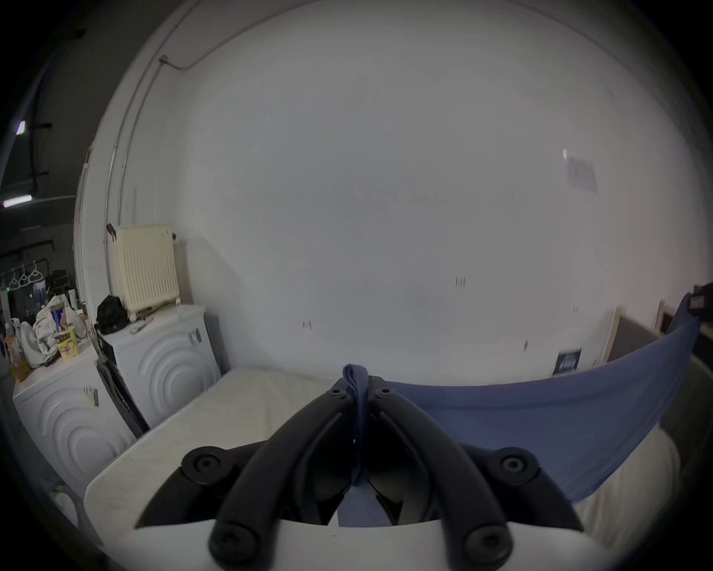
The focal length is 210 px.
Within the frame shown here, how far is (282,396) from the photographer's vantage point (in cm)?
76.3

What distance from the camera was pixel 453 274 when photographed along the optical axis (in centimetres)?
73.3

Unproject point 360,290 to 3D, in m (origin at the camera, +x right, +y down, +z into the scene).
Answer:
(0.013, 0.019, 0.839)

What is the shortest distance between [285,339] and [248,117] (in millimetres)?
1222

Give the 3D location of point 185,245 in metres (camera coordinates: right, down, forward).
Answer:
(-1.141, -0.268, 1.097)

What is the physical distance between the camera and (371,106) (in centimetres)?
67.0

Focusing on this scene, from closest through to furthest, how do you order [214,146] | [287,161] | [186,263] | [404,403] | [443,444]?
[443,444] < [404,403] < [287,161] < [214,146] < [186,263]

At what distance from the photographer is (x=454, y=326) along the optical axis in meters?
0.765

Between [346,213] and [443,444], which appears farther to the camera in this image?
[346,213]

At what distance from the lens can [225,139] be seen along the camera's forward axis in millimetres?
872

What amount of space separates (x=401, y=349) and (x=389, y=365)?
0.308 ft

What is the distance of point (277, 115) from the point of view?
77.1cm

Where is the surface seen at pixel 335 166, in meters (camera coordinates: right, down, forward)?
(-0.087, -0.481, 0.764)

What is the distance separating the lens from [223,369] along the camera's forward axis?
3.919 ft

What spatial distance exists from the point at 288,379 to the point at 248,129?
4.253 ft

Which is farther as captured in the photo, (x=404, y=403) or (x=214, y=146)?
(x=214, y=146)

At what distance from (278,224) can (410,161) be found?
2.013ft

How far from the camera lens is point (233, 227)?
952 millimetres

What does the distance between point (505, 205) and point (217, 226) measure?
1381 millimetres

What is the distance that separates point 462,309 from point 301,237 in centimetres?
71.6

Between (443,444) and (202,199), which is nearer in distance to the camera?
(443,444)

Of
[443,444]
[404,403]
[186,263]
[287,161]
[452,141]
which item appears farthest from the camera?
[186,263]

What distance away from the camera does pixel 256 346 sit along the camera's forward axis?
1.065m
